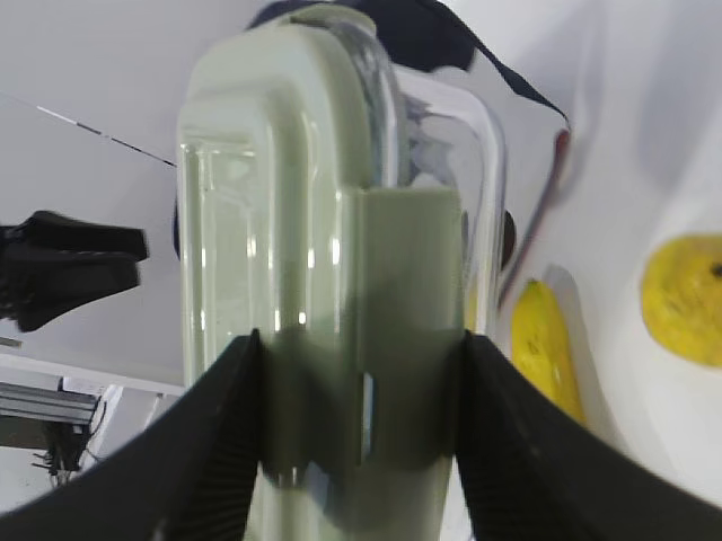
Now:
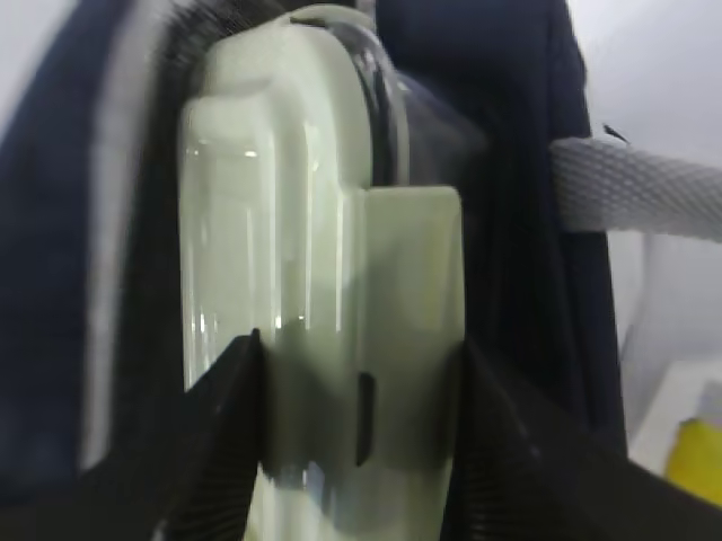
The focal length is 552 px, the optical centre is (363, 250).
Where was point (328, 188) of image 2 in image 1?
moved
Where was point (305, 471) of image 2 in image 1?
moved
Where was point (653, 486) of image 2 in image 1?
on the gripper
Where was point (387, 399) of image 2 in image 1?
moved
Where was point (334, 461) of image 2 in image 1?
moved
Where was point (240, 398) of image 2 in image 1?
on the gripper
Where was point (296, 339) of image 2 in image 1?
moved
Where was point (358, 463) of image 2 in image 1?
moved
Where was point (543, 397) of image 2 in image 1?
on the gripper
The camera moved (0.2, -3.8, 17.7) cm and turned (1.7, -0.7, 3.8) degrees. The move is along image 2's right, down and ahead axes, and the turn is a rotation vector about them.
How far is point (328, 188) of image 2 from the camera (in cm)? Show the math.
Same point in image 1: it moved, so can't triangulate
Estimated depth ≈ 9.1 cm
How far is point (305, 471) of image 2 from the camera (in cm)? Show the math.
Same point in image 1: it moved, so can't triangulate
Estimated depth ≈ 9.9 cm
